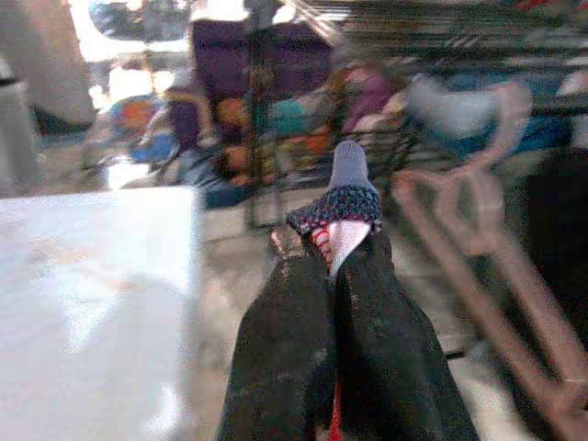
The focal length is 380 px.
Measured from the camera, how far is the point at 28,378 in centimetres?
20.1

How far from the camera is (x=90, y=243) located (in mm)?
314

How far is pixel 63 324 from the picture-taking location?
235 mm

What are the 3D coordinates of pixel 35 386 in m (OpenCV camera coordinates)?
(-0.138, 0.089, 0.197)

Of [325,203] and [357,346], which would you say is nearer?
[357,346]

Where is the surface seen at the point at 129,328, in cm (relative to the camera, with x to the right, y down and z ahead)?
(-10.5, 6.8, 23.4)

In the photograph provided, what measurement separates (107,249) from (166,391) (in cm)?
15.6

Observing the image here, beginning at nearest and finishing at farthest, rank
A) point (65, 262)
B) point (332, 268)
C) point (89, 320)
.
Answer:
point (332, 268) < point (89, 320) < point (65, 262)

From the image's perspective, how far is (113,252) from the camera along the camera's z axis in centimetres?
30.5

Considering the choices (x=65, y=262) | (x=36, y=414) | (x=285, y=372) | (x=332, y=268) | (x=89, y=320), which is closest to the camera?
(x=285, y=372)

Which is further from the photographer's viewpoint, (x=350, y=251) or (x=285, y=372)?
(x=350, y=251)

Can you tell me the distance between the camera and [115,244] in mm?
315

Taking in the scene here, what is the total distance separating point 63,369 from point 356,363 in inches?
8.25

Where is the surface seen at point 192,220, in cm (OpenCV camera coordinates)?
(-9.9, 0.1, 35.6)

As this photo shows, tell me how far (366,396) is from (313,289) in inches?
0.77

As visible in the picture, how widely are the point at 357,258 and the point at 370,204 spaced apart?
0.014m

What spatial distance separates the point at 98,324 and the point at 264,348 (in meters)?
0.218

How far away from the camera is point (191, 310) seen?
0.254 m

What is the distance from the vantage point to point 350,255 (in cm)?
7.7

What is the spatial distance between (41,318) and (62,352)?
39 millimetres

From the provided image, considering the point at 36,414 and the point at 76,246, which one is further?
the point at 76,246

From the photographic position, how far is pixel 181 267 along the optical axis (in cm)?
29.0

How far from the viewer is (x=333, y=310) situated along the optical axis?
73 millimetres
